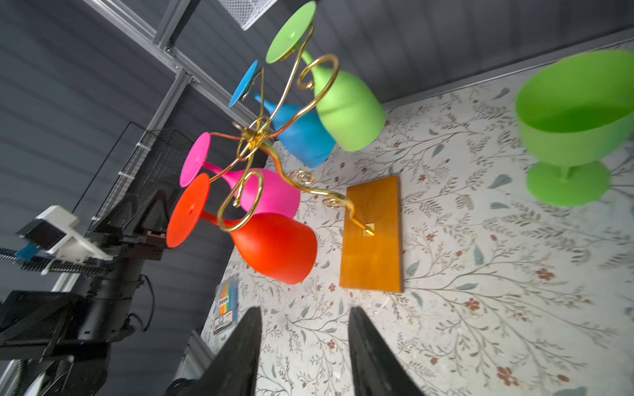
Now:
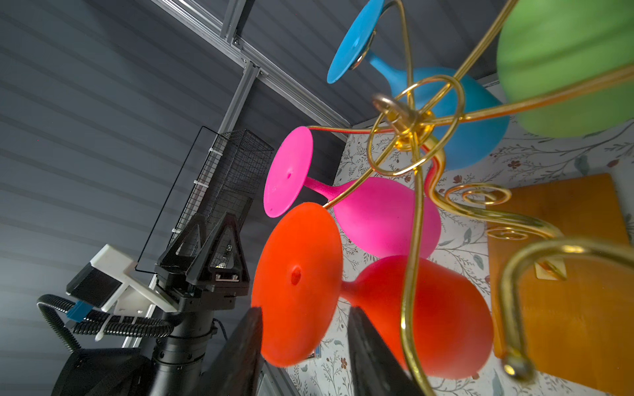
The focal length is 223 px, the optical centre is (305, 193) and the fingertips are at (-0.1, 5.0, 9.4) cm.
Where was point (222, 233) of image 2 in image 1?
[154, 203]
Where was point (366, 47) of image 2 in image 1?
[246, 90]
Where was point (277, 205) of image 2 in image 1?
[187, 180]
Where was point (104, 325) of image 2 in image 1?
[49, 264]
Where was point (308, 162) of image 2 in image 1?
[205, 153]
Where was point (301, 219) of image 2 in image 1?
[197, 183]
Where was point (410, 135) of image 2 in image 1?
[251, 142]
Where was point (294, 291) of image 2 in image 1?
[188, 217]
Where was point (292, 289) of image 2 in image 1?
[188, 216]
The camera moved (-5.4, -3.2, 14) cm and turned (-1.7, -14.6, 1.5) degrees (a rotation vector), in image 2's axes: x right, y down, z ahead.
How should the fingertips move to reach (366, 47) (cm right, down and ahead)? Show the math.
Same point in image 1: (246, 90)
Lens distortion: small
With the camera's turn undone = (246, 90) rotated by (1.7, 14.6, -1.5) degrees = (301, 86)
Disparity in x = 301 − 366 = -65 px
Pixels from centre = 301 − 305 = -4 px
Depth = (focal length × move right − pixels from centre × move ahead) ÷ disparity = (223 × (-5.4) − (-4) × 14) ÷ (-65) = (-1204.2 − (-56)) ÷ (-65) = -1148.2 ÷ (-65) = 17.7 cm
Right of the camera ≈ 4.9 cm
Down from the camera ≈ -10.9 cm
From the fingertips = (right, down, depth) − fingertips = (4.9, -10.9, 17.7) − (-0.1, 5.0, 9.4) = (5.0, -15.9, 8.3) cm
Between the fingers? no
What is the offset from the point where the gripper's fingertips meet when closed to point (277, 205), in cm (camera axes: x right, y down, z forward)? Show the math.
Same point in image 1: (187, 180)
Lens distortion: small, but non-square pixels can throw off triangulation
Depth by eye ≈ 18.1 cm
Right of the camera = (x − centre x) × depth ÷ focal length = (277 − 305) × 18.1 ÷ 223 = -2.3 cm
Down from the camera = (y − centre y) × depth ÷ focal length = (205 − 193) × 18.1 ÷ 223 = 1.0 cm
From the fingertips = (right, down, depth) − fingertips = (-2.3, 1.0, 18.1) − (-0.1, 5.0, 9.4) = (-2.2, -4.0, 8.7) cm
Between the fingers? no
